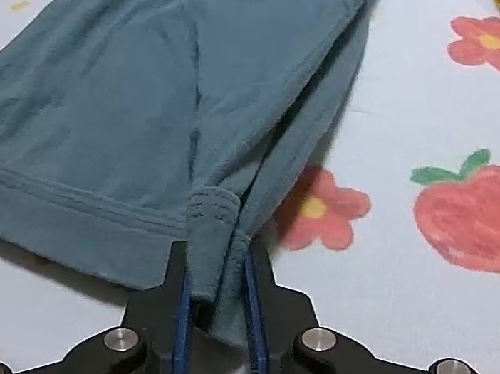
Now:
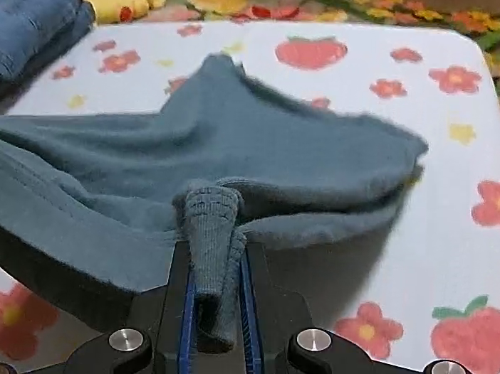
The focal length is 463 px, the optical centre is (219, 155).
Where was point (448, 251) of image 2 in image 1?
[422, 102]
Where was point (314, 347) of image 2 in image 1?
on the gripper
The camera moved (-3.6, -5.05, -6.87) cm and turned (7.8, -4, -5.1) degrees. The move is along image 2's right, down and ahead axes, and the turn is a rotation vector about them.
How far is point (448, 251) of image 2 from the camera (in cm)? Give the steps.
In image 1: (422, 102)
Lens distortion: too large to triangulate
Depth: about 26.6 cm
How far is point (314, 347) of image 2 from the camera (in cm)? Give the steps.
In image 1: it moves with the camera, so can't triangulate
Depth: about 7.7 cm
